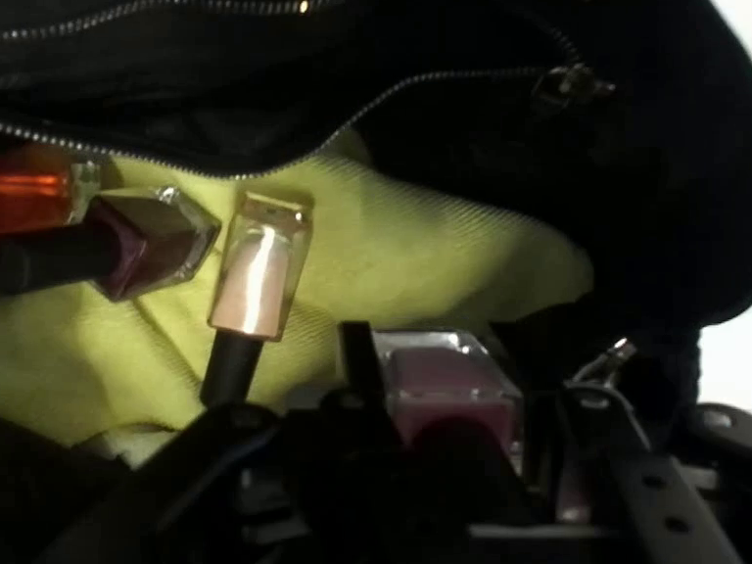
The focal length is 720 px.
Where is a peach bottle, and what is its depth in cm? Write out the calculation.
Pixel: (257, 290)
Edges: (215, 293), (289, 310)
Size in the image = √((289 − 215)² + (310 − 293)²) = 76 px
Physical size ≈ 2.6 cm
Distance from the camera = focal length × physical size ÷ size in the image = 720 × 2.6 ÷ 76 = 24.6 cm
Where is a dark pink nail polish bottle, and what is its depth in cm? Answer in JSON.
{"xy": [447, 378], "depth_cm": 14.9}
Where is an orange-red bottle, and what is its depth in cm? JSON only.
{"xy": [14, 194], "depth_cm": 22.6}
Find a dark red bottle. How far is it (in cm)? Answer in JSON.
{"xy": [154, 244], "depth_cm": 22.3}
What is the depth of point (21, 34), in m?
0.170
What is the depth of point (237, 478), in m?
0.109
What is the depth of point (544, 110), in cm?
21.9
